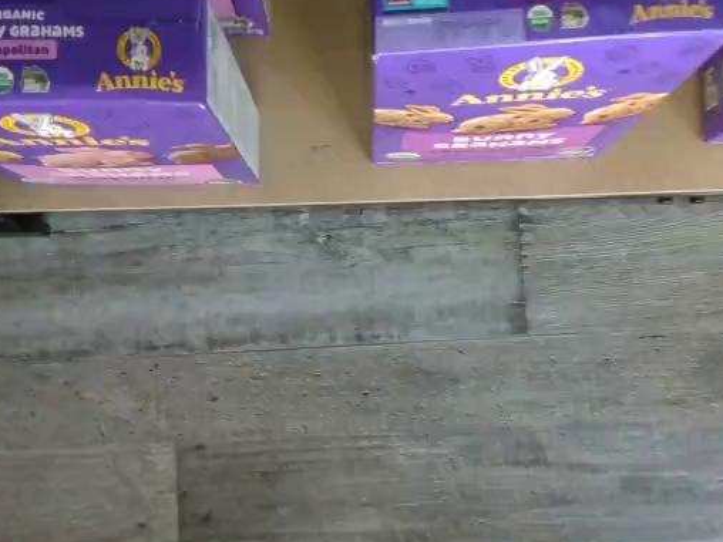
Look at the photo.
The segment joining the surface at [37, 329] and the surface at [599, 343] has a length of 38.0 cm.
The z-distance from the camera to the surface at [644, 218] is 59.0 cm.
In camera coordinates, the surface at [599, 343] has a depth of 58.1 cm.
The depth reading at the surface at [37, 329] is 58.5 cm.
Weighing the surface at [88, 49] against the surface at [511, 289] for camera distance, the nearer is the surface at [88, 49].
